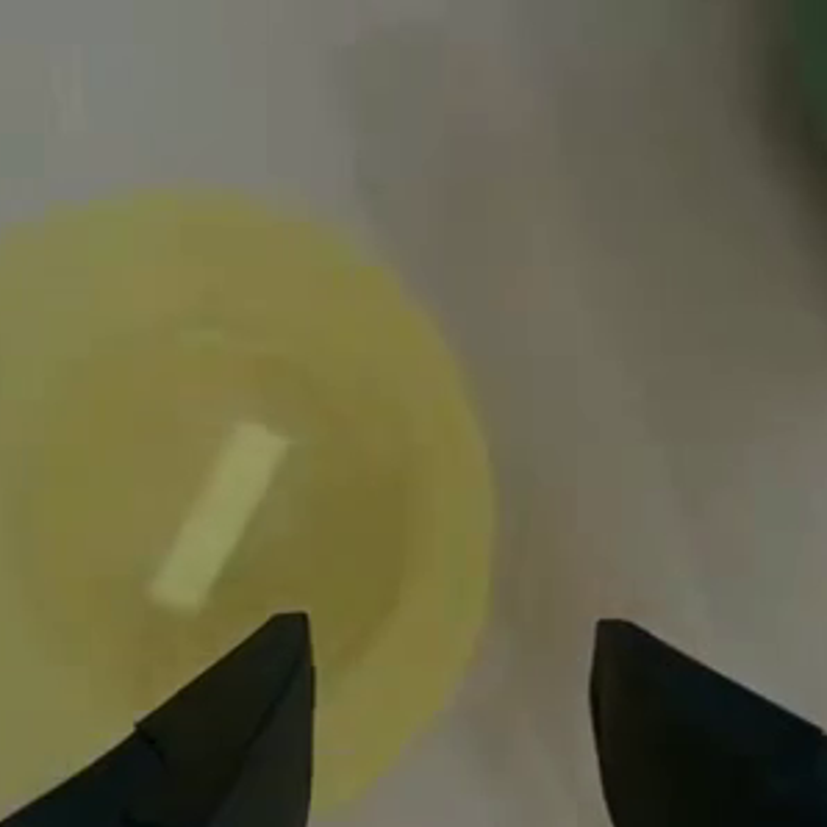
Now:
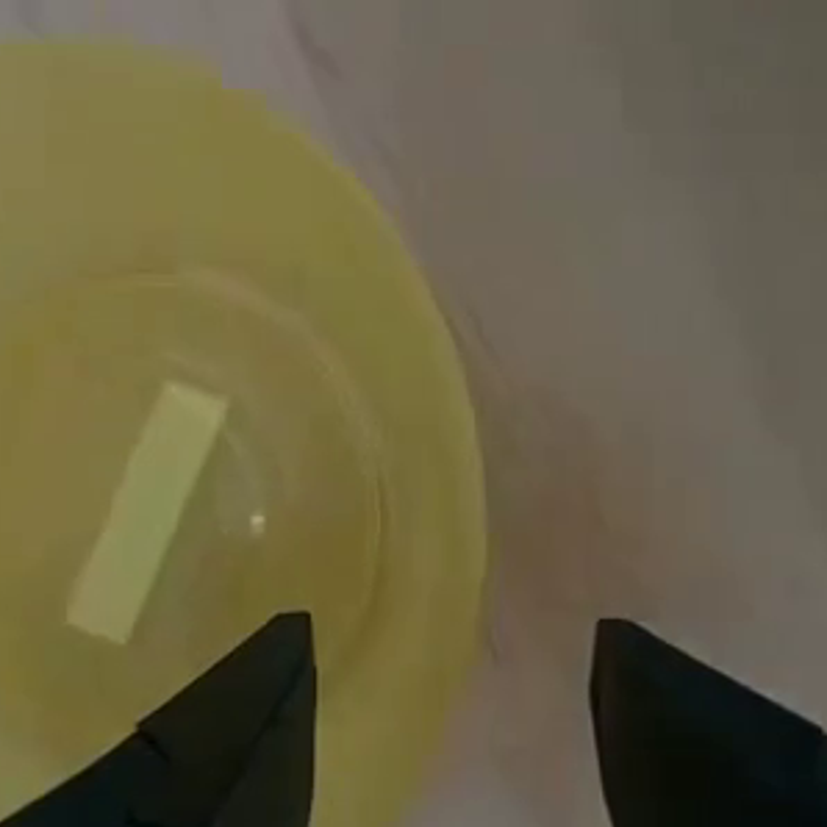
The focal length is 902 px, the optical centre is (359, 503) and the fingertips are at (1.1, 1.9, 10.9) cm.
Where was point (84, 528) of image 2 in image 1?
[173, 526]
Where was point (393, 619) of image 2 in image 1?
[406, 613]
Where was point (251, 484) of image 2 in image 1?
[305, 503]
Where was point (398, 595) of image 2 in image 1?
[411, 595]
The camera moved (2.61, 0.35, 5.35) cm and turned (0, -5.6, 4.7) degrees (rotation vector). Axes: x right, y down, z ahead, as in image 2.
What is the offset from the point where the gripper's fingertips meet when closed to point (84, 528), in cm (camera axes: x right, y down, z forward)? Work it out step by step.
Match in image 1: (173, 526)
Lens distortion: small
With the camera's turn undone = (173, 526) rotated by (0, 5.6, -4.7) degrees = (266, 537)
Disparity in x = 266 - 84 = 182 px
Pixels from centre = 266 - 359 = -93 px
Depth = (focal length * move right - pixels from centre * move ahead) / disparity = (902 * 2.61 - (-93) * 5.35) / 182 = (2354.22 - (-497.55)) / 182 = 2851.77 / 182 = 15.7 cm
Right of the camera = (x - centre x) * depth / focal length = (84 - 359) * 15.7 / 902 = -4.8 cm
Down from the camera = (y - centre y) * depth / focal length = (528 - 503) * 15.7 / 902 = 0.4 cm
Offset = (right, down, depth) - fingertips = (-4.8, 0.4, 15.7) - (1.1, 1.9, 10.9) = (-5.9, -1.5, 4.8) cm
Between the fingers? no
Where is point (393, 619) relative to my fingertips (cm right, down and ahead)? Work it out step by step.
Match in image 1: (406, 613)
Lens distortion: small
With the camera's turn undone = (406, 613) rotated by (0, 5.6, -4.7) degrees = (504, 606)
Disparity in x = 504 - 393 = 111 px
Pixels from centre = 504 - 359 = 145 px
Depth = (focal length * move right - pixels from centre * move ahead) / disparity = (902 * 2.61 - 145 * 5.35) / 111 = (2354.22 - 775.75) / 111 = 1578.47 / 111 = 14.2 cm
Right of the camera = (x - centre x) * depth / focal length = (393 - 359) * 14.2 / 902 = 0.5 cm
Down from the camera = (y - centre y) * depth / focal length = (619 - 503) * 14.2 / 902 = 1.8 cm
Offset = (right, down, depth) - fingertips = (0.5, 1.8, 14.2) - (1.1, 1.9, 10.9) = (-0.6, -0.1, 3.3) cm
Between the fingers? no
